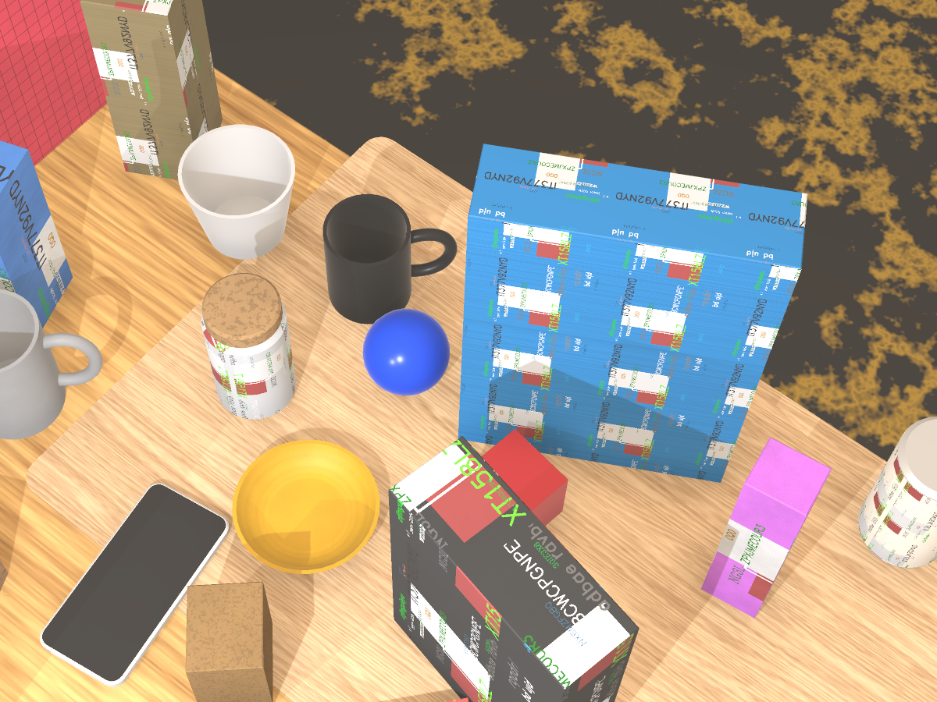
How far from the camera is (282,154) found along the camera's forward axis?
1263 millimetres

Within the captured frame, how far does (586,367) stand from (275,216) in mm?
303

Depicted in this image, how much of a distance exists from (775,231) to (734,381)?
146mm

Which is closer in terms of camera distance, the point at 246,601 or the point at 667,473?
the point at 246,601

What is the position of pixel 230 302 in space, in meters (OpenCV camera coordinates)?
(-0.169, -0.035, 1.128)

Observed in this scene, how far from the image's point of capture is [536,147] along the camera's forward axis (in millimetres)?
2140

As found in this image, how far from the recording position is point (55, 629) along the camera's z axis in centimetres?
112.3

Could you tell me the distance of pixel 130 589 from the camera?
3.738ft

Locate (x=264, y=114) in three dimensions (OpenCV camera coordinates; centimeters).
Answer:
(-17.6, -20.4, 137.1)

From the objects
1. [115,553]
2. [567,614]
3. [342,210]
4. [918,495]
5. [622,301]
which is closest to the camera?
[567,614]

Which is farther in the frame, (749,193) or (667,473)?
(667,473)

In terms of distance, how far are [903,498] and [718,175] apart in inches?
42.70

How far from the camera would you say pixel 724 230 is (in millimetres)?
958

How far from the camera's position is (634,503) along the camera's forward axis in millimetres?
1193

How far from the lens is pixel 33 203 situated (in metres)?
1.171

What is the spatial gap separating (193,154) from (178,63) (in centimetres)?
8.2

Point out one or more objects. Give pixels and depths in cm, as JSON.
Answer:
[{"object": "box", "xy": [764, 526], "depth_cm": 103.3}]

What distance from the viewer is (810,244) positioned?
2.073m
